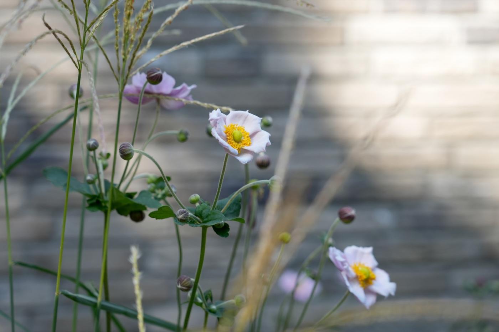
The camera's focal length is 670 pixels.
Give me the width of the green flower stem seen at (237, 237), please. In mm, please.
~5 mm
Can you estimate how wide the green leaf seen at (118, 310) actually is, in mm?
~7 mm
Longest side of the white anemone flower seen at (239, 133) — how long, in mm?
~61 mm
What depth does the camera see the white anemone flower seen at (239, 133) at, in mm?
~615 mm
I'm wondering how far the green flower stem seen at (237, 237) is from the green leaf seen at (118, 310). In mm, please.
~205 mm
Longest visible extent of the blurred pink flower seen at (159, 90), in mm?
~71 mm
